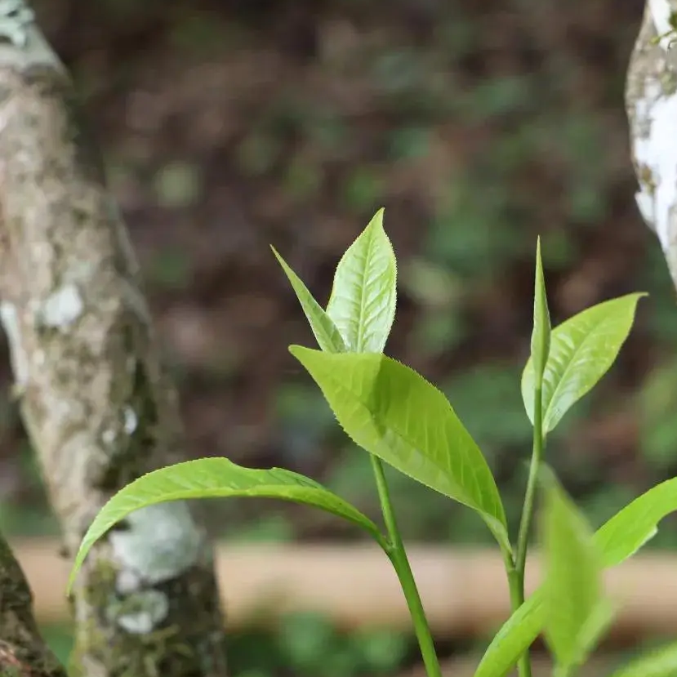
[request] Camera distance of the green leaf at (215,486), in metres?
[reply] 0.475 m.
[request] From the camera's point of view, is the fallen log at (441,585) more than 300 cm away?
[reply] No.
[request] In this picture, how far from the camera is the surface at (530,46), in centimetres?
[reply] 204.2 cm.
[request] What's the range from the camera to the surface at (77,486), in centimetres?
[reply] 73.1 cm.
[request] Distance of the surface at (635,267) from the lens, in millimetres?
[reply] 1796 mm.
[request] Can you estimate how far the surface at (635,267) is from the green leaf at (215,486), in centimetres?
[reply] 135.7 cm.
